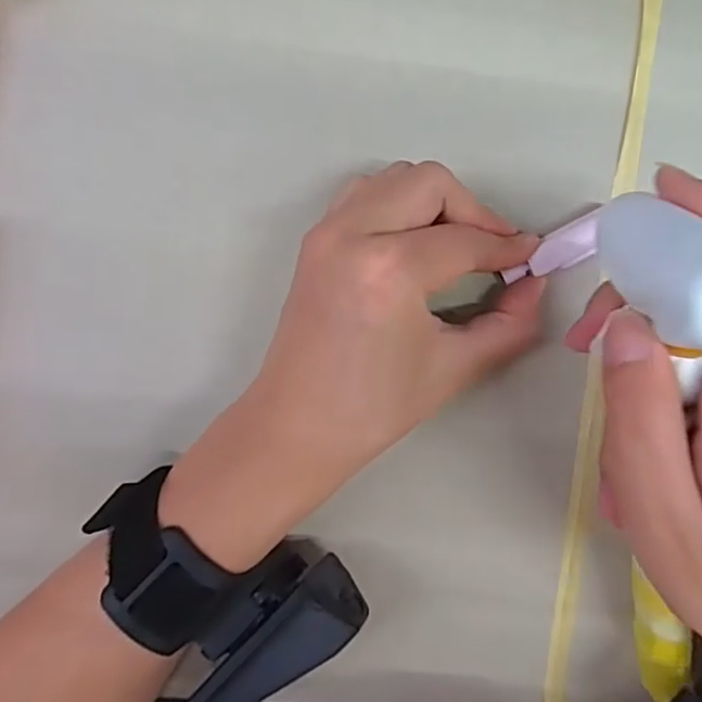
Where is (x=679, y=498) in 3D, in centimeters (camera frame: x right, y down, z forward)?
(9.3, 4.0, 17.6)

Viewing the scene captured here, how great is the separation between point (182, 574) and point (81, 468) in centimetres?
7.5

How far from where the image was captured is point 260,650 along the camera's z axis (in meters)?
0.251

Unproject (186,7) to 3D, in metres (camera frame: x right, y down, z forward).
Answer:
(-0.066, -0.142, 0.255)

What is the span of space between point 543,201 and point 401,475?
0.438 feet

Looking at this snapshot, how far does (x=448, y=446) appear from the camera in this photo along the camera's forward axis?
282 mm

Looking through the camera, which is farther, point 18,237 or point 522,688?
point 522,688

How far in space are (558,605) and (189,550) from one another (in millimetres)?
163

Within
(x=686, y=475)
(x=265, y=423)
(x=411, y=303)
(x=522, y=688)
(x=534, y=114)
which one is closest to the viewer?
(x=686, y=475)

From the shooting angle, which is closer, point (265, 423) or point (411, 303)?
point (411, 303)

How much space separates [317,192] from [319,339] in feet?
0.254

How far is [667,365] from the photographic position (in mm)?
174

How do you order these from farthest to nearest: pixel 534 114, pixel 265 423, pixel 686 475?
1. pixel 534 114
2. pixel 265 423
3. pixel 686 475

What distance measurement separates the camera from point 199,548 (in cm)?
23.0

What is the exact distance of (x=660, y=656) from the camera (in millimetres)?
256

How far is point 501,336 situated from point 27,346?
189mm

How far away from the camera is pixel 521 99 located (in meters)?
0.259

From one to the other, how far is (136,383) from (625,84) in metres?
0.240

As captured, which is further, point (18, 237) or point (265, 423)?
point (18, 237)

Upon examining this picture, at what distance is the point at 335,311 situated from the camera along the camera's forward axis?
20.9 cm

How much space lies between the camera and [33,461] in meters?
0.278

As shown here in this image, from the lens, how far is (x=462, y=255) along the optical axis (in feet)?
0.713

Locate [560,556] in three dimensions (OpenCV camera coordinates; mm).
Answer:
(94, 88, 284)
